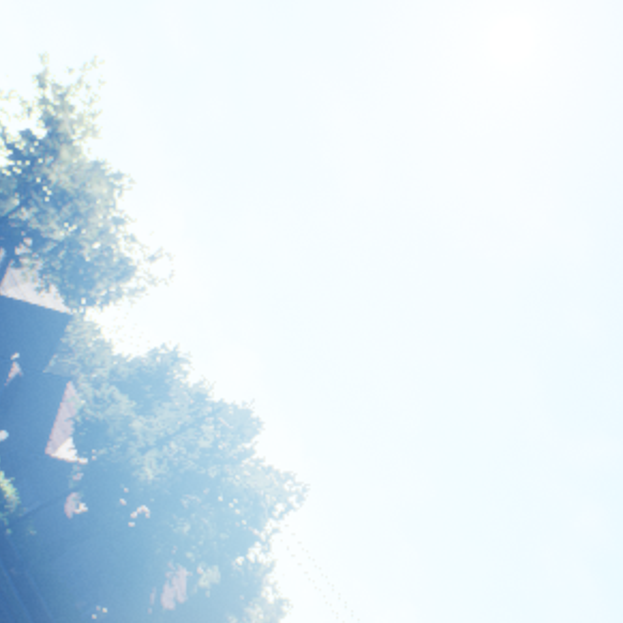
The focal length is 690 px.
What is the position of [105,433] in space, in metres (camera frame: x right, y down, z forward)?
(-10.73, 6.90, 37.63)

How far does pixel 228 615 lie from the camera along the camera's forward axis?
3450 cm

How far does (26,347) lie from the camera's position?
62.8 meters

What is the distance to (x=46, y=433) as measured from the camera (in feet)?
162

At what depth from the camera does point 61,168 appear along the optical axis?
166ft

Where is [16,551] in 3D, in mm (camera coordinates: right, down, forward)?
(-13925, 11812, 33503)

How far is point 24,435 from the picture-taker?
49.1m

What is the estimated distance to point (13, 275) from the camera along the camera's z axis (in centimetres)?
5942

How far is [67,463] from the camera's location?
45.9m

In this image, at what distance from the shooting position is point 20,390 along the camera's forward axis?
51573 mm

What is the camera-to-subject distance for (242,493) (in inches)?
1362

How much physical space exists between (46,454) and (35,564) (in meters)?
13.6

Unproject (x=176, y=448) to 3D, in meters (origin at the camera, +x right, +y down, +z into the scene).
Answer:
(-7.19, 7.91, 38.23)

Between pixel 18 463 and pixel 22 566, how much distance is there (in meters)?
29.6

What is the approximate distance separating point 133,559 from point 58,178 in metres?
27.8
